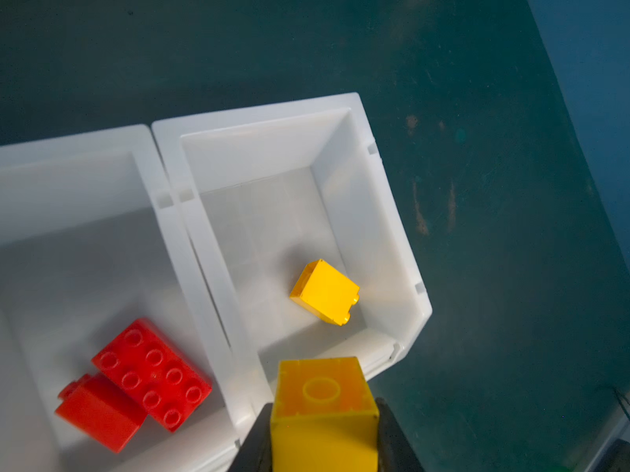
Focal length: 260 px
Question: the depth at the containers near (260,114) (cm)?
Answer: 15.2

Question: the depth at the yellow lego near (321,388) (cm)?
Answer: 8.3

Question: the depth at the surface at (470,402) (cm)?
Answer: 25.8

